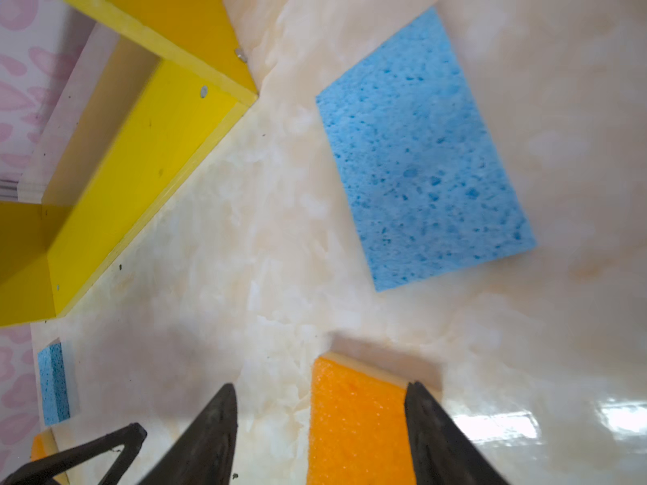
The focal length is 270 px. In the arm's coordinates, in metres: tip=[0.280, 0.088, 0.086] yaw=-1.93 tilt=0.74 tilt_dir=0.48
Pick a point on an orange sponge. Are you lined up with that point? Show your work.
Orange sponge: pixel (358, 433)
Going straight down, the gripper lands at: (392, 336)
Gap right in the image: about -0.012 m
Gap up in the image: about -0.046 m
Image right, in the arm's axes = (cos(yaw), sin(yaw)) = (cos(-1.93), sin(-1.93)) = (-0.352, -0.936)
Image up, in the arm's axes = (-sin(yaw), cos(yaw)) = (0.936, -0.352)
Move = gap right * image right + gap up * image up = -0.012 * (-0.352, -0.936) + (-0.046) * (0.936, -0.352) = (-0.039, 0.027) m
New position = tip + move = (0.280, 0.088) + (-0.039, 0.027) = (0.241, 0.115) m
Distance to move = sqrt((-0.039)^2 + 0.027^2) = 0.047 m
Lined up (within 0.02 m)? 0.047 >= 0.02, so no
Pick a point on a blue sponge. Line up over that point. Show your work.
Blue sponge: pixel (436, 211)
Going straight down, the gripper lands at: (392, 336)
Gap right in the image: about 0.028 m
Gap up in the image: about 0.066 m
Image right, in the arm's axes = (cos(yaw), sin(yaw)) = (cos(-1.93), sin(-1.93)) = (-0.352, -0.936)
Image up, in the arm's axes = (-sin(yaw), cos(yaw)) = (0.936, -0.352)
Move = gap right * image right + gap up * image up = 0.028 * (-0.352, -0.936) + 0.066 * (0.936, -0.352) = (0.052, -0.049) m
New position = tip + move = (0.280, 0.088) + (0.052, -0.049) = (0.332, 0.039) m
Distance to move = sqrt(0.052^2 + (-0.049)^2) = 0.071 m
Lined up to begin with (within 0.02 m)? 0.071 >= 0.02, so no
